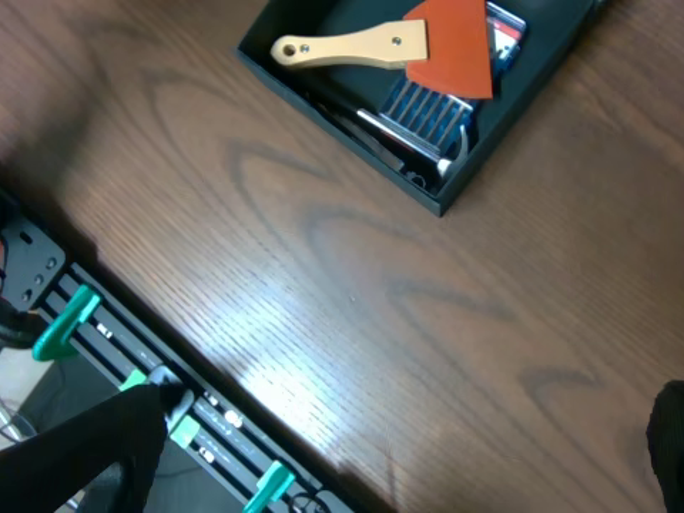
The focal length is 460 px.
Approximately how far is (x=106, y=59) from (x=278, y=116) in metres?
0.188

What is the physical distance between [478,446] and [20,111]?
542 mm

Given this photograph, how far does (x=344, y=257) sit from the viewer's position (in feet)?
1.357

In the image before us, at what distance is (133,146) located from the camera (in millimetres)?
460

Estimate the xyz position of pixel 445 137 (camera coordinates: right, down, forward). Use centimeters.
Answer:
(8.8, -10.1, 38.4)

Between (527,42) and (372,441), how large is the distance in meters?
0.371

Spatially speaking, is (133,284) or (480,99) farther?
(133,284)

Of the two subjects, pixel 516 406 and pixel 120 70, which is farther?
pixel 120 70

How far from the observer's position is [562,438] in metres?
0.369

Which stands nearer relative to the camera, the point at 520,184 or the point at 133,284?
the point at 520,184

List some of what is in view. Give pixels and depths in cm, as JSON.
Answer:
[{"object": "rail", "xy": [100, 342], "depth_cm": 43.7}, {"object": "scraper", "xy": [449, 44], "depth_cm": 37.1}]

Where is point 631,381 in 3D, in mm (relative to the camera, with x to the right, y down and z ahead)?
(238, 103, 360)

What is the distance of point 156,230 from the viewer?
0.451 m

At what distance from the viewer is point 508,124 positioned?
367 millimetres

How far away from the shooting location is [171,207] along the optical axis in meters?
0.449

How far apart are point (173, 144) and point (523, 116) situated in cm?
32.3

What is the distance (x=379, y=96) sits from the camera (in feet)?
1.334

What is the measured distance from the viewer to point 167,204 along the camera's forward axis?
45.0 centimetres
